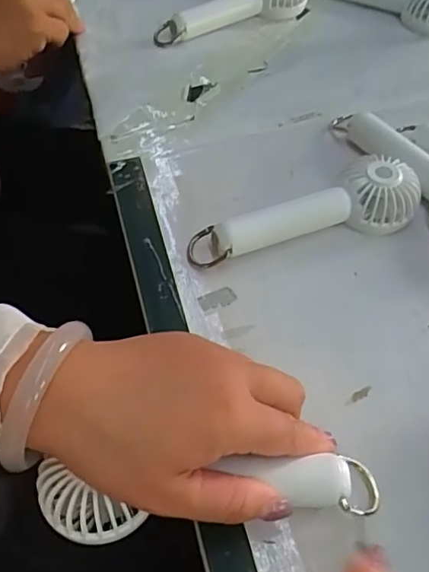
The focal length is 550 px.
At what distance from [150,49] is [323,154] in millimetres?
204

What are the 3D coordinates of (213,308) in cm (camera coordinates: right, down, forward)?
(-0.1, 1.4, 34.6)

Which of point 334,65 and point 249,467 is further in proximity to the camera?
point 334,65

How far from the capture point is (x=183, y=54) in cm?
50.6

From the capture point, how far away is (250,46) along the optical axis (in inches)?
20.36

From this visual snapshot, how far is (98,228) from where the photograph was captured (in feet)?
2.091

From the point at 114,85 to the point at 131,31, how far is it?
0.294 ft

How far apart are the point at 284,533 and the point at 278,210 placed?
0.198m

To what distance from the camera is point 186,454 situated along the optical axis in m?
0.227

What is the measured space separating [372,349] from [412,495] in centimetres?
8.3

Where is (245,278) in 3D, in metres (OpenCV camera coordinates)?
(0.020, -0.005, 0.358)

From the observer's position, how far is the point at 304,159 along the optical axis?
0.428m

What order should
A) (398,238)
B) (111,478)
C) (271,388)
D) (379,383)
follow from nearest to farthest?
(111,478) → (271,388) → (379,383) → (398,238)

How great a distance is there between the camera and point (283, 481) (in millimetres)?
260

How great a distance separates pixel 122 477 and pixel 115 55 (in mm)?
398

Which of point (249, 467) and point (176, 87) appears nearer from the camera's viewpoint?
point (249, 467)

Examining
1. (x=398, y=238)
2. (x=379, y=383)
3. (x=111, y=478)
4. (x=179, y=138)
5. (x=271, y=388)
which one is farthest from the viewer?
(x=179, y=138)

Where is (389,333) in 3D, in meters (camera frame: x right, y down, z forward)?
(0.107, 0.029, 0.335)

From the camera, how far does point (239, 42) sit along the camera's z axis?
52.1cm

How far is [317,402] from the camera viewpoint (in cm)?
31.0

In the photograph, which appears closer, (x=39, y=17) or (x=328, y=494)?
(x=328, y=494)

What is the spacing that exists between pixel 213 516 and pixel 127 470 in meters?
0.044

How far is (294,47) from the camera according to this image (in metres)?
0.515
